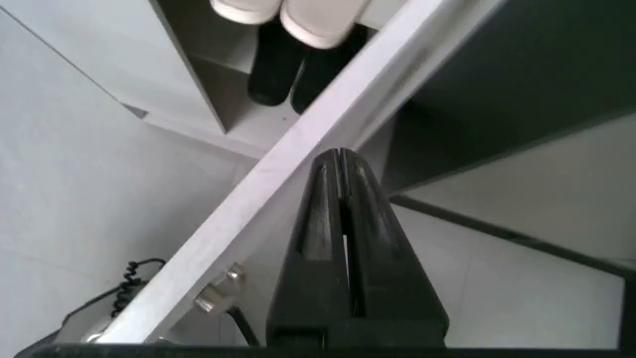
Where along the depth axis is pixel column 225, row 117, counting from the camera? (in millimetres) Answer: 803 mm
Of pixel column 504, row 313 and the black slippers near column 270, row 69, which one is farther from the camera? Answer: Pixel column 504, row 313
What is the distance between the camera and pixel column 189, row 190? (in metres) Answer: 0.911 m
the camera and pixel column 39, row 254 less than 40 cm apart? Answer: No
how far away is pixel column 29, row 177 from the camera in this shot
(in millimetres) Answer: 886 mm
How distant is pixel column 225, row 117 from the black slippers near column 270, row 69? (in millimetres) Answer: 272 mm
